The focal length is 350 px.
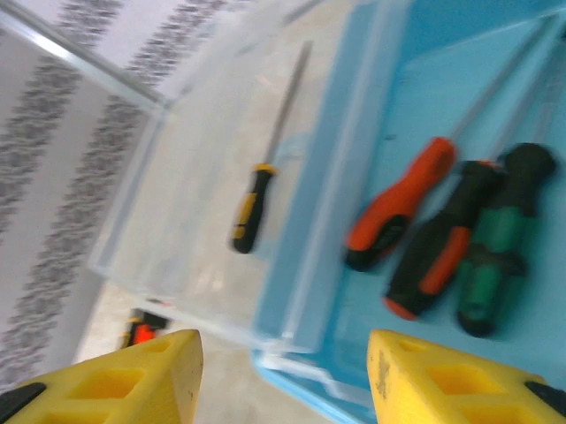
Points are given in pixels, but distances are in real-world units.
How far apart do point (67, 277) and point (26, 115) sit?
315 mm

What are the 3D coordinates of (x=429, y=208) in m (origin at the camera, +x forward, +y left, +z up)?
(0.223, -0.094, 0.005)

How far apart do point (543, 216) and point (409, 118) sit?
0.400 ft

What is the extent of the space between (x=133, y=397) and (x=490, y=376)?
65 mm

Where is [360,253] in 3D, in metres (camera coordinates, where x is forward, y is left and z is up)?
(0.220, -0.049, -0.024)

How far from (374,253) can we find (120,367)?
0.577 ft

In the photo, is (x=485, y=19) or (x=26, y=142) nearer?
(x=485, y=19)

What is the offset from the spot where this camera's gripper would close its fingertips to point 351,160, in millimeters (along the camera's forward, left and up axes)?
(75, -32, 62)

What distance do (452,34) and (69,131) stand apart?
2.313 ft

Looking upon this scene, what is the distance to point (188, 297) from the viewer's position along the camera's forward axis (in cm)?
40.5

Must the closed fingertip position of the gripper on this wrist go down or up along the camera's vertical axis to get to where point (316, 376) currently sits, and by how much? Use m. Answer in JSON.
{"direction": "down", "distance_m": 0.035}

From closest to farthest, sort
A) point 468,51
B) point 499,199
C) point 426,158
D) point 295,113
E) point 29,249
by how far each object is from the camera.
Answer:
point 499,199 → point 426,158 → point 468,51 → point 295,113 → point 29,249

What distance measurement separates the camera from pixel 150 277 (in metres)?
0.50

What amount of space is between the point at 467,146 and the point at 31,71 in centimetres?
77.0

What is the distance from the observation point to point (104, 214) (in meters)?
0.72

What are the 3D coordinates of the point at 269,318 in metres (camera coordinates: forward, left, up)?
(0.203, 0.008, -0.060)

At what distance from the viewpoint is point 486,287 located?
16.2 cm

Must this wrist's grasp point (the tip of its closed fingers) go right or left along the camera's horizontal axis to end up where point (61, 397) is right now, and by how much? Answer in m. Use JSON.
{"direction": "left", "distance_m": 0.039}

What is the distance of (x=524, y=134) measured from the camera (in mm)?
198

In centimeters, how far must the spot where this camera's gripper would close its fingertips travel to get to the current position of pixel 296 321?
5.5

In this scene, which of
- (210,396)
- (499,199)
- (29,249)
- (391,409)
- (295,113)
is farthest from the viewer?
(29,249)

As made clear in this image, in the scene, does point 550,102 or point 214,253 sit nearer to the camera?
point 550,102

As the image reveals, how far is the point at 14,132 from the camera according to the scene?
62.9 cm

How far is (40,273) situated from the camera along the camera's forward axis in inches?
25.06

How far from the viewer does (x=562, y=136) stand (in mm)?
186

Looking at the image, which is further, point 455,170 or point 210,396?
point 210,396

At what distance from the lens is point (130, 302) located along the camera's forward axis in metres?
0.52
